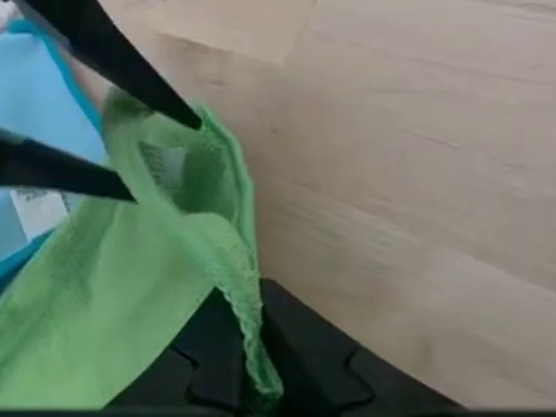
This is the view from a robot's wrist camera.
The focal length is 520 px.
Camera-to-pixel <42, 61> range (centimetres)? No need to be exact.
=> 29 cm
Camera-to-pixel <0, 229> range (centimetres)? No need to be exact.
=> 25 cm
Camera-to-pixel <115, 79> range (centimetres)? No need to be exact.
=> 17 cm
Camera-to-pixel <439, 179> range (centimetres)? No need to be exact.
=> 21 cm
Camera-to-pixel <287, 24> range (centimetres)? No need to be exact.
=> 25 cm
Camera-to-pixel <410, 261> range (centimetres)? No need to be exact.
=> 21 cm
How far away from the viewer does pixel <532, 346> sit (centimetres)? No need to be exact.
=> 19 cm
Between pixel <42, 61> and pixel <410, 261>, how far is it (centimetres)? No need to be exact.
=> 23 cm
